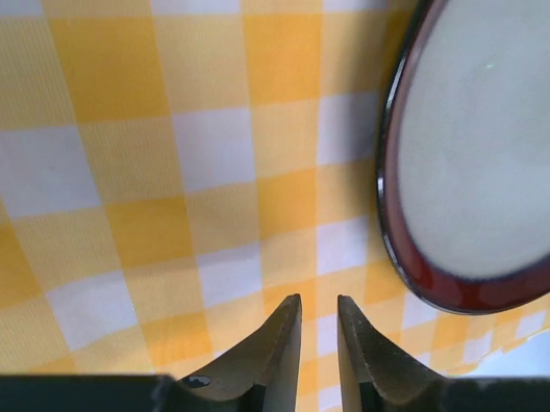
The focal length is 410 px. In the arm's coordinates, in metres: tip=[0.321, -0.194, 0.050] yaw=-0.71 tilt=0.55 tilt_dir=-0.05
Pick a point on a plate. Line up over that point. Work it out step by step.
Plate: at (515, 151)
Where the gripper would land: (288, 264)
Offset right in the picture ≈ 0.107 m
Offset up in the picture ≈ 0.037 m
Picture right, in the arm's axes = (cos(yaw), sin(yaw)) = (cos(-0.71), sin(-0.71)) = (0.758, -0.652)
Picture up, in the arm's axes = (-sin(yaw), cos(yaw)) = (0.652, 0.758)
Move = offset right × picture right + offset up × picture up = 0.107 × (0.758, -0.652) + 0.037 × (0.652, 0.758) = (0.105, -0.042) m
Target = tip + move = (0.321, -0.194) + (0.105, -0.042) = (0.426, -0.236) m
Distance to move = √(0.105² + (-0.042)²) = 0.113 m
Lined up before moving (within 0.02 m)? 0.113 ≥ 0.02, so no
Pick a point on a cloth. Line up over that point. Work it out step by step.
Cloth: at (179, 145)
Where the gripper would land: (288, 264)
Offset right in the picture ≈ -0.035 m
Offset up in the picture ≈ 0.056 m
Picture right, in the arm's axes = (cos(yaw), sin(yaw)) = (cos(-0.71), sin(-0.71)) = (0.758, -0.652)
Picture up, in the arm's axes = (-sin(yaw), cos(yaw)) = (0.652, 0.758)
Move = offset right × picture right + offset up × picture up = -0.035 × (0.758, -0.652) + 0.056 × (0.652, 0.758) = (0.010, 0.065) m
Target = tip + move = (0.321, -0.194) + (0.010, 0.065) = (0.331, -0.129) m
Distance to move = √(0.010² + 0.065²) = 0.066 m
Lined up before moving (within 0.02 m)? 0.066 ≥ 0.02, so no
